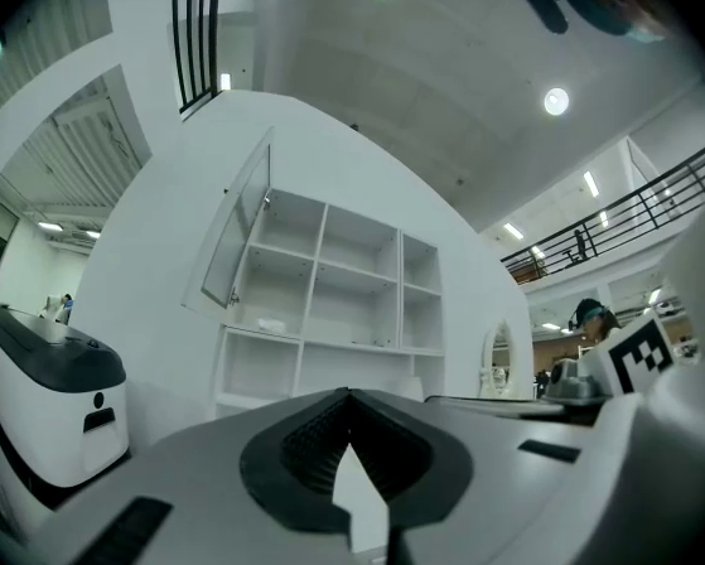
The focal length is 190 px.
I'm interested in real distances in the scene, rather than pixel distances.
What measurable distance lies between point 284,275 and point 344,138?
4.847 ft

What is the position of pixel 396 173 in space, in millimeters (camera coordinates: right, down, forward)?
(397, -984, 1574)

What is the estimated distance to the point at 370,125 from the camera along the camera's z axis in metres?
3.338

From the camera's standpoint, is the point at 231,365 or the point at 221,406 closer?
the point at 221,406

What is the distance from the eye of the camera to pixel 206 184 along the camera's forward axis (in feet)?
2.832

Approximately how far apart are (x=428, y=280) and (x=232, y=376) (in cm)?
110.0

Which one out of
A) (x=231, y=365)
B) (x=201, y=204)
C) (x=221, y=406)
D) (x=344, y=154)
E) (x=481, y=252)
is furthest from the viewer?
(x=481, y=252)

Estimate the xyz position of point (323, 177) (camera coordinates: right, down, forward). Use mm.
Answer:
(-198, -738, 1234)

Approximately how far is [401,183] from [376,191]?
0.339 m

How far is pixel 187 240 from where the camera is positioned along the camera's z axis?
75.3 centimetres

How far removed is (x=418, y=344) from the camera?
1.002 metres

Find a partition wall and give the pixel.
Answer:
(170,221)

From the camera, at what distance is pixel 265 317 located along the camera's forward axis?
0.826 metres

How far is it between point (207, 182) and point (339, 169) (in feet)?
2.967

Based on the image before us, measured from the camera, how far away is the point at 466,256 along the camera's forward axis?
1523mm

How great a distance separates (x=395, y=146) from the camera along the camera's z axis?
3614 mm

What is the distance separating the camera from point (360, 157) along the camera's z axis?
1.480 metres

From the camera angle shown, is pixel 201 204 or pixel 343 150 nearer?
pixel 201 204
